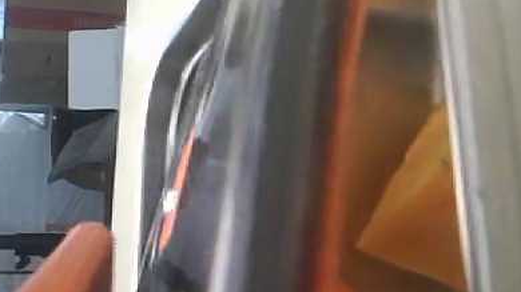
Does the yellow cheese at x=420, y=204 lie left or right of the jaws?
right
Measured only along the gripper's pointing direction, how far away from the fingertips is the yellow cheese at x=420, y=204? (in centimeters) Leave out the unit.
1.8
